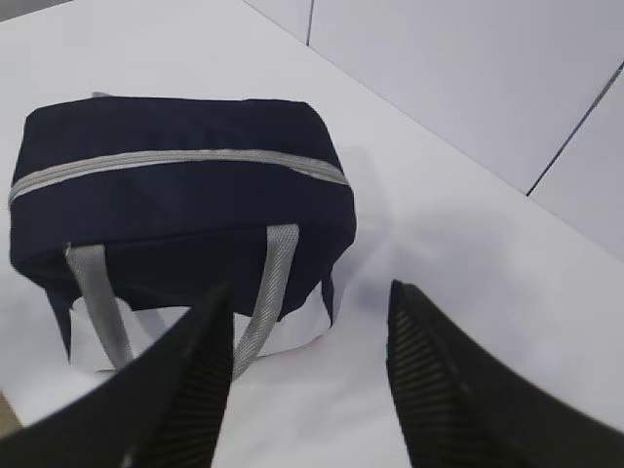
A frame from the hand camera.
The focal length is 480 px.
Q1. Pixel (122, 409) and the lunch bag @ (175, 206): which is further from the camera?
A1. the lunch bag @ (175, 206)

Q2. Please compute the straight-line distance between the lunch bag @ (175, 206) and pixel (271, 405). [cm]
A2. 23.2 centimeters

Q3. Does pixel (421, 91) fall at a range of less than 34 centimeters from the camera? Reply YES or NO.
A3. NO

